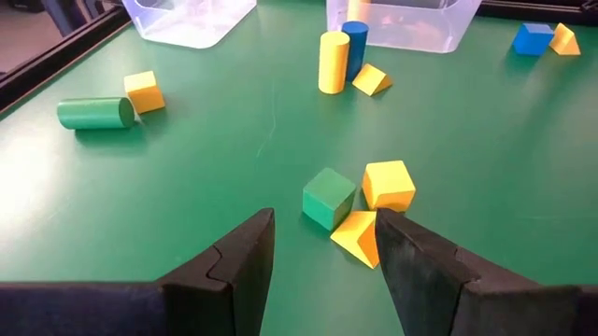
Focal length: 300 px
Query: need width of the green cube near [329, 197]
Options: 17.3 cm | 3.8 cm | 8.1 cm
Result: 3.8 cm
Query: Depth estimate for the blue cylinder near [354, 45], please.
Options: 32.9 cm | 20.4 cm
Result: 32.9 cm
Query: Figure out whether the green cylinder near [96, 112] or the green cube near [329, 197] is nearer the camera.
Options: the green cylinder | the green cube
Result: the green cube
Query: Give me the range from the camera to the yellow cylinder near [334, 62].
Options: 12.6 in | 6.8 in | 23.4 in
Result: 12.6 in
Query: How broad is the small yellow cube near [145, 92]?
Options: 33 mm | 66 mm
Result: 33 mm
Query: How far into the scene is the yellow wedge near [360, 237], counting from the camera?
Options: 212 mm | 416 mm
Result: 212 mm
